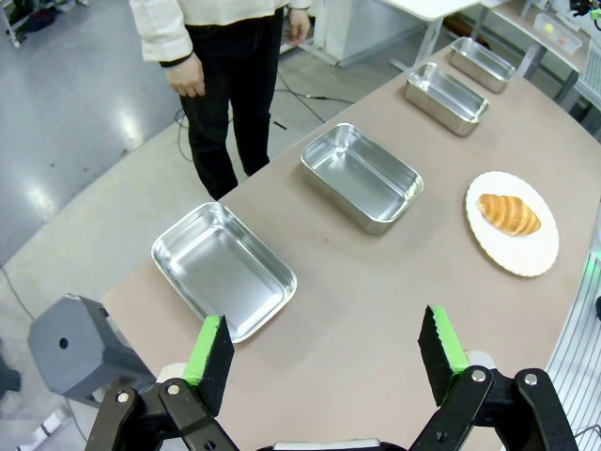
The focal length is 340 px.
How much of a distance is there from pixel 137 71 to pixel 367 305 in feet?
7.704

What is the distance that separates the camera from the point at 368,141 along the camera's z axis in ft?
1.843

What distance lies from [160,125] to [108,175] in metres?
0.421

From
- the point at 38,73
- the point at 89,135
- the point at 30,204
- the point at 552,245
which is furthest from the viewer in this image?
the point at 38,73

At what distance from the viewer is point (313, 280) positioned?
1.606 ft

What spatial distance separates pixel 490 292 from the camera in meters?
0.498

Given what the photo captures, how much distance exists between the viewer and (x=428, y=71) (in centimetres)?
70.8

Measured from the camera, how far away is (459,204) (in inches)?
22.66

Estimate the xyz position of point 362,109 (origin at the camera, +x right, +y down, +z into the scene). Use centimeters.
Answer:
(13.0, -25.1, 67.0)

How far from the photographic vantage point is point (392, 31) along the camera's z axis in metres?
2.229

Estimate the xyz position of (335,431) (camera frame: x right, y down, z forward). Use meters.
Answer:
(0.046, 0.263, 0.391)

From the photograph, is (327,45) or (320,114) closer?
(320,114)

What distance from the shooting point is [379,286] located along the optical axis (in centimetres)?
49.2

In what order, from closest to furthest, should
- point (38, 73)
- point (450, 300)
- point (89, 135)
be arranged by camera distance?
point (450, 300) < point (89, 135) < point (38, 73)

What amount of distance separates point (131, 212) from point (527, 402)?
1.724 m

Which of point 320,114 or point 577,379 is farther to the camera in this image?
point 320,114

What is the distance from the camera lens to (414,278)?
50.2cm

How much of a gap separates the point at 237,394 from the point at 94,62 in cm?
276.3

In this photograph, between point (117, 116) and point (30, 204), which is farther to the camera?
point (117, 116)

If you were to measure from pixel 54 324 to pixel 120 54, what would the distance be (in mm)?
2212

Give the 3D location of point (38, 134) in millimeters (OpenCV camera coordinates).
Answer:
(-1759, -643, 1749)

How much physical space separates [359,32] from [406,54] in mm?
526

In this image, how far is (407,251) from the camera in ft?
1.717
